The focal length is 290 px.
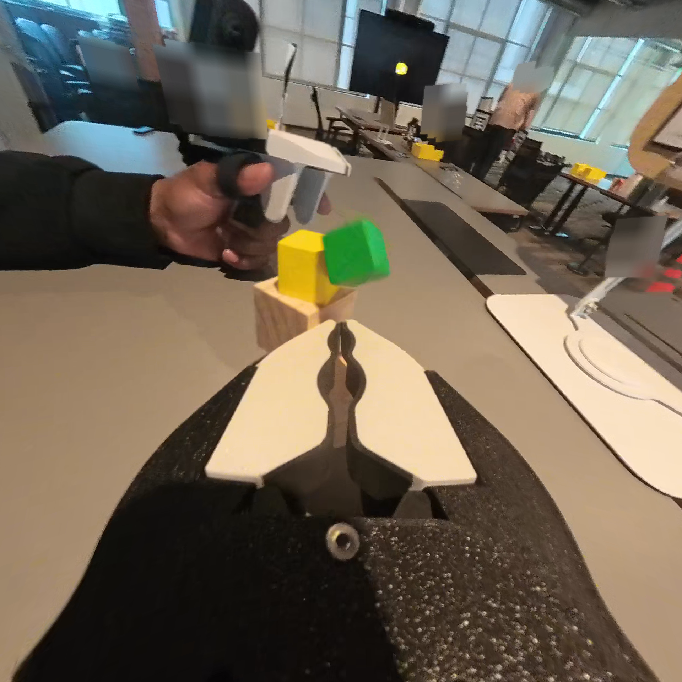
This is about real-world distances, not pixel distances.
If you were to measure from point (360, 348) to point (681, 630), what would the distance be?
225mm

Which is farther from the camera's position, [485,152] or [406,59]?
[406,59]

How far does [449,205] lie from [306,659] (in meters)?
0.664

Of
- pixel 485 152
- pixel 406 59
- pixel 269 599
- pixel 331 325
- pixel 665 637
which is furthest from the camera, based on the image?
pixel 406 59

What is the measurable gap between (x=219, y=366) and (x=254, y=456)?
0.161 m

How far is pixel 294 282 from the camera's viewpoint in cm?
13.5

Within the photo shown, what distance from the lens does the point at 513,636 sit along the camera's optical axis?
39 millimetres

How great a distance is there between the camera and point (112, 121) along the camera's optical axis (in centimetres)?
214.9

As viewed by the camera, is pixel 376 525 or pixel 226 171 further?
pixel 226 171

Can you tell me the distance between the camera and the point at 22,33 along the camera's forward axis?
9.883ft

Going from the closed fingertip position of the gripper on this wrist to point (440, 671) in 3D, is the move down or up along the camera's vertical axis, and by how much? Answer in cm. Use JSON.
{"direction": "down", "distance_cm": 5.3}

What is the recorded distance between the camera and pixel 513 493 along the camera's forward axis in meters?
0.060

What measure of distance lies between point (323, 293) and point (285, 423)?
7.5cm

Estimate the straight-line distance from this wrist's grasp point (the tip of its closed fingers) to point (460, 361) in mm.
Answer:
160

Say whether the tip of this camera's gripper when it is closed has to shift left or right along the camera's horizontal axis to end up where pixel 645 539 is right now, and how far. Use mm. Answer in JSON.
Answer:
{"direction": "right", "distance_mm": 187}

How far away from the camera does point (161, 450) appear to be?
0.067m

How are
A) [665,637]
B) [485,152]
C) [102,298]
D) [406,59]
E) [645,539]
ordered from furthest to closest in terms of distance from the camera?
[406,59] → [485,152] → [102,298] → [645,539] → [665,637]

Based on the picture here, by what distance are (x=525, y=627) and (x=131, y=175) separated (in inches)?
14.28

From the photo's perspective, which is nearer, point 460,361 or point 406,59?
point 460,361

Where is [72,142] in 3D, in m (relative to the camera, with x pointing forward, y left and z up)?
(0.468, 0.440, 0.324)

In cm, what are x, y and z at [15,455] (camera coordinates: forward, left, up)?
(15.0, 17.1, -6.0)

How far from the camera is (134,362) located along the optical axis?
0.201 metres

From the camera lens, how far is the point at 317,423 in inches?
2.91

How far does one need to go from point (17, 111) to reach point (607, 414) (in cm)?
413.0

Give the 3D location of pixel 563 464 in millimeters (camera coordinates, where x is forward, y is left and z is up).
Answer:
(202, -158, -87)

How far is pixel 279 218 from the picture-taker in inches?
8.74

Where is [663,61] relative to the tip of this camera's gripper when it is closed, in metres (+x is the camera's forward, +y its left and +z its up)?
(4.645, -5.395, 4.670)
